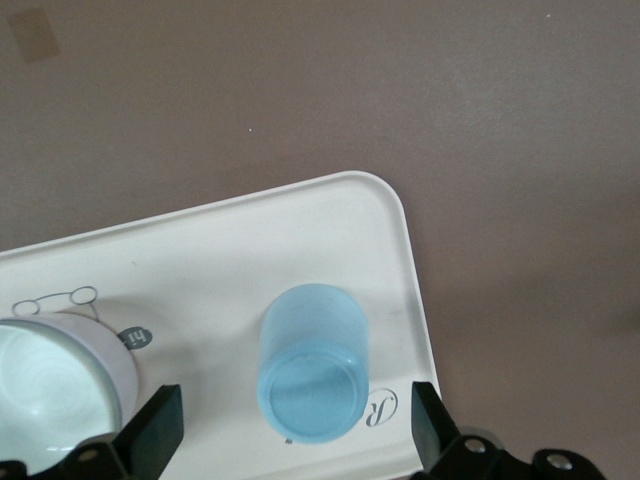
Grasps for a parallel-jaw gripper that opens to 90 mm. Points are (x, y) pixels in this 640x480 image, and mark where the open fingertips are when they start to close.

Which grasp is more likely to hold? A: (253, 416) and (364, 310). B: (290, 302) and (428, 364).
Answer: A

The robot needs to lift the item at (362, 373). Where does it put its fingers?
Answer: [[242, 362], [382, 358]]

